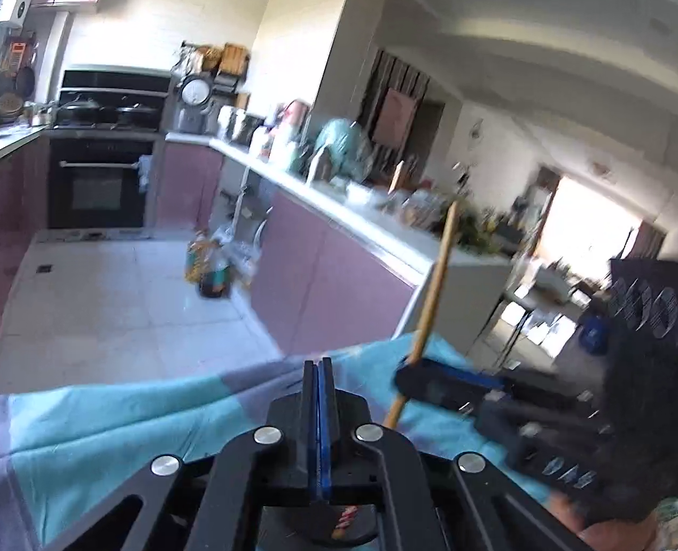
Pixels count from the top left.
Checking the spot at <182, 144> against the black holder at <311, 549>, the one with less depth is the black holder at <311, 549>.
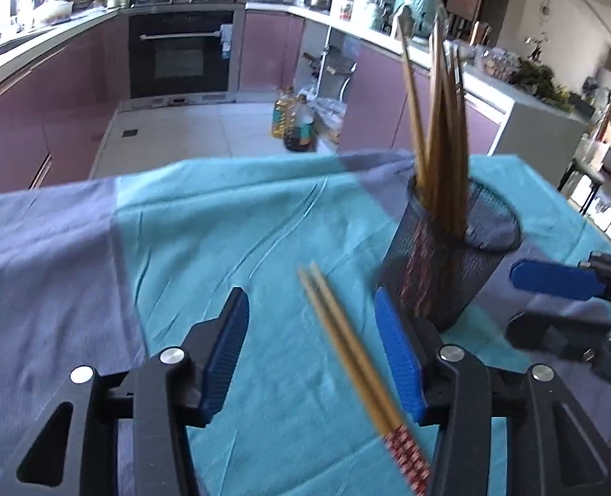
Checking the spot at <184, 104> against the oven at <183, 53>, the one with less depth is the oven at <183, 53>.
